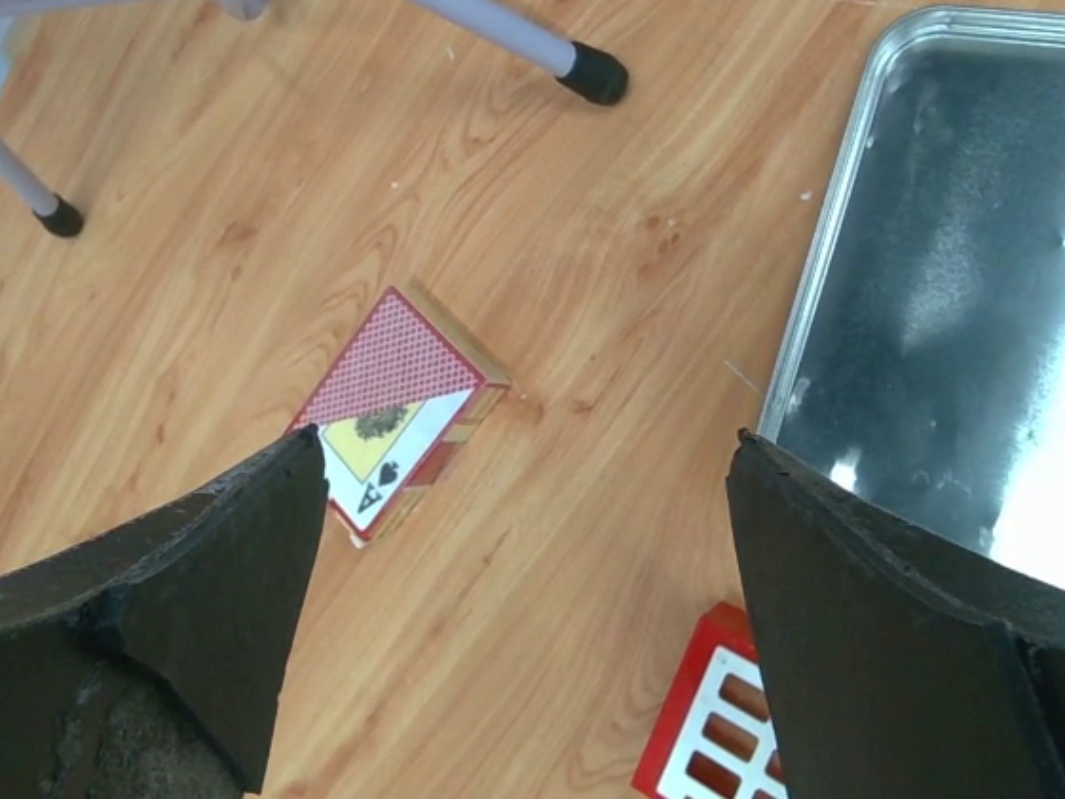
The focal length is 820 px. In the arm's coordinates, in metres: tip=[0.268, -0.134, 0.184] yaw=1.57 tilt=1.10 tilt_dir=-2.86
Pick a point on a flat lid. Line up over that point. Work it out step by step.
Flat lid: pixel (1043, 211)
Spot straight below the gripper: (743, 458)
Gap right in the image: about 0.099 m
Gap up in the image: about 0.079 m
Image right, in the arm's axes = (cos(yaw), sin(yaw)) = (cos(1.57), sin(1.57)) = (0.001, 1.000)
Image up, in the arm's axes = (-sin(yaw), cos(yaw)) = (-1.000, 0.001)
Move = gap right * image right + gap up * image up = 0.099 * (0.001, 1.000) + 0.079 * (-1.000, 0.001) = (-0.079, 0.099) m
Goal = tip + move = (0.268, -0.134) + (-0.079, 0.099) = (0.189, -0.035) m
Length of the move = sqrt((-0.079)^2 + 0.099^2) = 0.127 m
Lined up already (within 0.02 m)? 0.127 >= 0.02, so no
